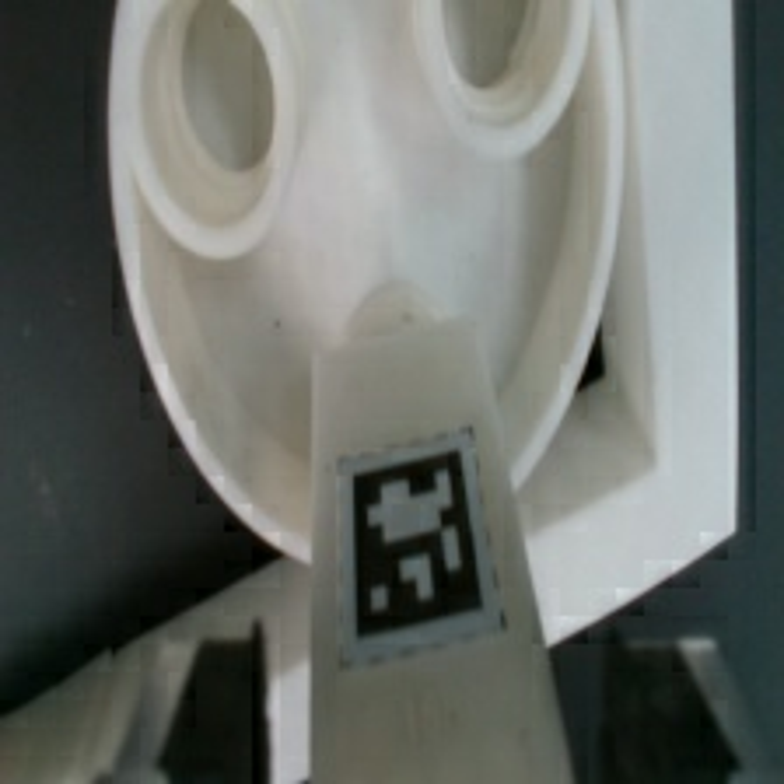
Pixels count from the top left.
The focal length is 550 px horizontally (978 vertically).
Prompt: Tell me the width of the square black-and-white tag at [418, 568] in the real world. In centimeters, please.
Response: 2.4cm

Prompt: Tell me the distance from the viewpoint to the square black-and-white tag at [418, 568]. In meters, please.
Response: 0.092m

